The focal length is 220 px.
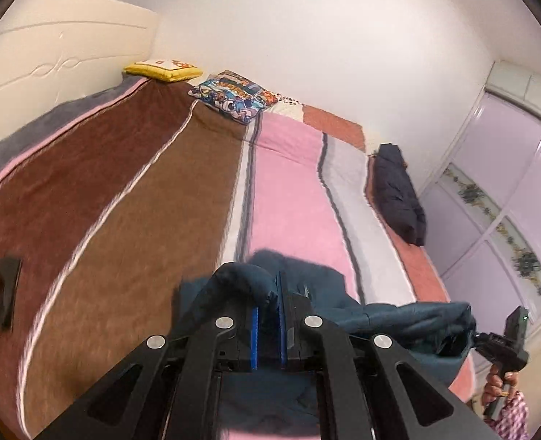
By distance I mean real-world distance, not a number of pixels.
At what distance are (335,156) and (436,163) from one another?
49.30 inches

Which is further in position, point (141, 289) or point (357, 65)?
point (357, 65)

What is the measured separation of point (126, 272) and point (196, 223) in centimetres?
21.1

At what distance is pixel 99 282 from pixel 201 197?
357mm

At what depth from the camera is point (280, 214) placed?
2.270 feet

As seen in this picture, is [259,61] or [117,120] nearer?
[117,120]

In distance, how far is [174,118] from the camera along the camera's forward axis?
2.889ft

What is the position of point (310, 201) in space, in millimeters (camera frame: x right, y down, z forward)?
(152, -69, 842)

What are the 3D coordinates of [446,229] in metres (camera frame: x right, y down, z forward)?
(1.498, 0.070, 1.479)

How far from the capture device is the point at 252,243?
54.5 cm

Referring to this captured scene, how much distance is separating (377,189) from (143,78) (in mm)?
1453

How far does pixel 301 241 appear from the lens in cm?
63.8

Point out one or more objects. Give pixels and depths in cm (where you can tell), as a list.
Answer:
- dark teal padded garment (390,313)
- black jacket (397,193): 109.6 cm
- bed cover (288,204): 75.4 cm
- cream headboard (53,52)

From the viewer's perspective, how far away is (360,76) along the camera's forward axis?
1.214 metres

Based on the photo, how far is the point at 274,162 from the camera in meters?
0.977

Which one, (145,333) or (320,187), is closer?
(145,333)

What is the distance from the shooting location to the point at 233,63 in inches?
45.35

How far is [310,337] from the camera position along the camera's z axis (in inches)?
2.82
